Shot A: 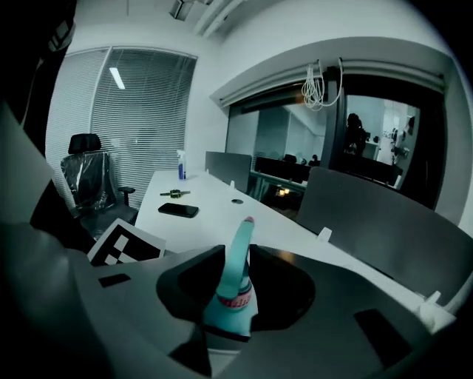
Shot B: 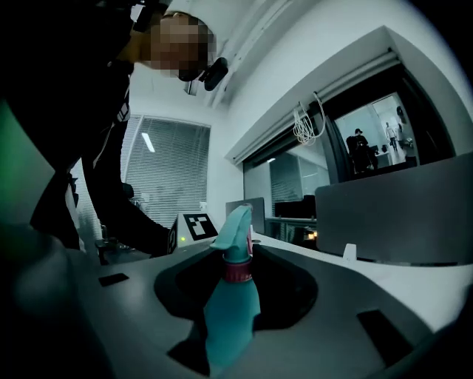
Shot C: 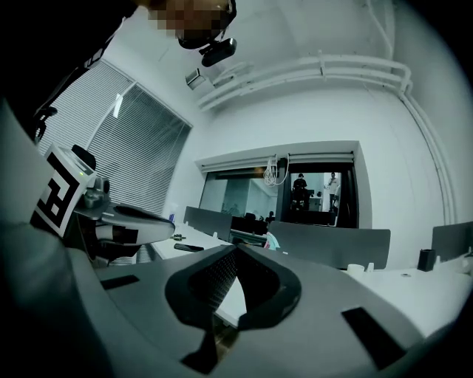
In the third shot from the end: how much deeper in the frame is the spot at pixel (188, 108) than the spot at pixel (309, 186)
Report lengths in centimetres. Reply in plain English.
The depth of the spot at pixel (188, 108) exceeds that of the spot at pixel (309, 186) by 79.0 cm.
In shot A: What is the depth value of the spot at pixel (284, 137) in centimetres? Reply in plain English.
By my estimate, the spot at pixel (284, 137) is 116.6 cm from the camera.
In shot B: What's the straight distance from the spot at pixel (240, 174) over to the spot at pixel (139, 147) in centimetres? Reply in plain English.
Measured in 3D, the distance from the spot at pixel (240, 174) to the spot at pixel (139, 147) is 164.7 cm.
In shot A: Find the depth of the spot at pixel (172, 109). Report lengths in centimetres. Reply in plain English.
The spot at pixel (172, 109) lies at roughly 108.4 cm from the camera.
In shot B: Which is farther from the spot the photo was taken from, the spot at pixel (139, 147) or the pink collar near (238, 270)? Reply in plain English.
Out of the spot at pixel (139, 147) and the pink collar near (238, 270), the one further from the camera is the spot at pixel (139, 147).
